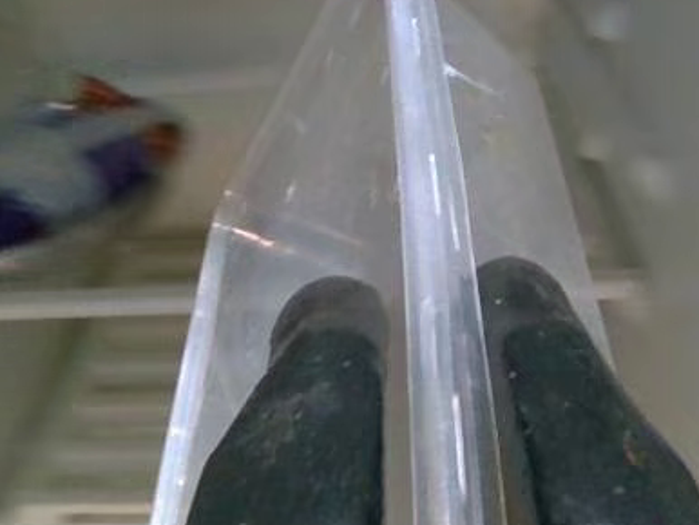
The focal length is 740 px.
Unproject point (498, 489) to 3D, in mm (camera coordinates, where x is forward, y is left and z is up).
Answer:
(71, -14, -22)

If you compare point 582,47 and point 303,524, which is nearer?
point 303,524

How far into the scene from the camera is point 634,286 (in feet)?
0.97

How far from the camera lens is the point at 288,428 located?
2.48 inches

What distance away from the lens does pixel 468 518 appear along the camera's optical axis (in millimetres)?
69

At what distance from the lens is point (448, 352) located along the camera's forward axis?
0.261 feet

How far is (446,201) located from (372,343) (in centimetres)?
2.5

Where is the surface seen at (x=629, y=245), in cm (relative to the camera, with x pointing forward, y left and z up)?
(31.0, -11.9, 0.7)

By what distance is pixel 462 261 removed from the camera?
8.8 centimetres

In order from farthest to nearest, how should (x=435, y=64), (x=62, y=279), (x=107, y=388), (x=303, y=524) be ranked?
(x=107, y=388) > (x=62, y=279) > (x=435, y=64) > (x=303, y=524)

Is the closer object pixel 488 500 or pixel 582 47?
pixel 488 500

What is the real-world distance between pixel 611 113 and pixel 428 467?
0.30 m

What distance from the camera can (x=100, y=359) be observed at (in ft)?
1.66

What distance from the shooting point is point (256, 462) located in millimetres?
61

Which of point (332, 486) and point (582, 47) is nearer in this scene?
point (332, 486)

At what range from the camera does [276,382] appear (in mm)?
70

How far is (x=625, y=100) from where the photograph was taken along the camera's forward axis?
314 millimetres

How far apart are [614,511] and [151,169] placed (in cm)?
33.3

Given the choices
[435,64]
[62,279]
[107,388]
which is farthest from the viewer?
[107,388]

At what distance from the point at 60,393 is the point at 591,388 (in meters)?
0.47

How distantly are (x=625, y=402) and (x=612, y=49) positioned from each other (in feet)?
0.97

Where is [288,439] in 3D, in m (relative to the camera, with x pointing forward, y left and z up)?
(0.062, 0.005, -0.015)

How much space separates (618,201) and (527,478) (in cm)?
28.7
